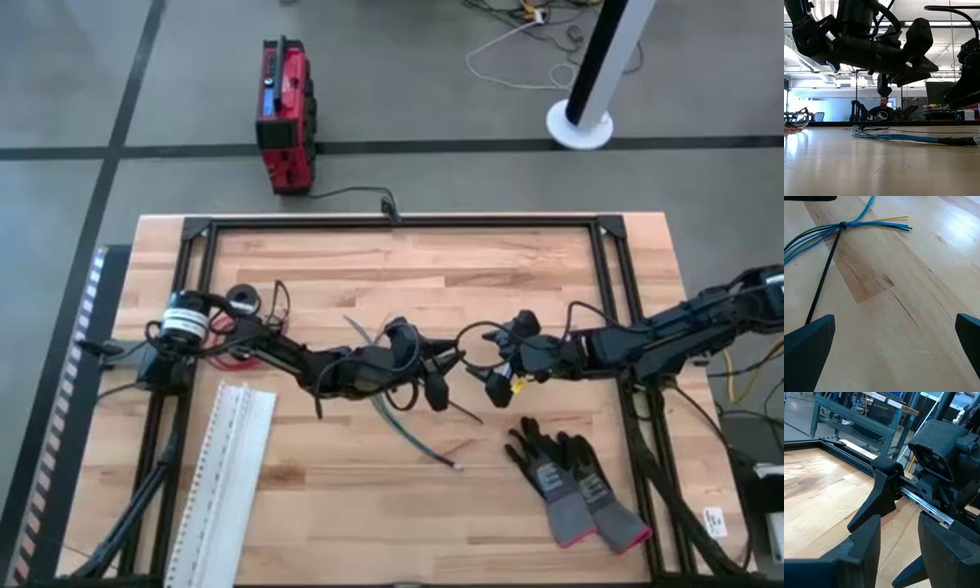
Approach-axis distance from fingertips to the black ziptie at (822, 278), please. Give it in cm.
About 11.0 cm
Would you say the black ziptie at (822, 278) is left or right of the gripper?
Left
